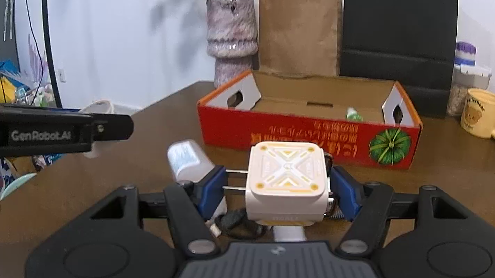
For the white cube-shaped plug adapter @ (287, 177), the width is 3.8 cm.
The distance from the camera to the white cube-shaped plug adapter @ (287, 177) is 11.9 cm.
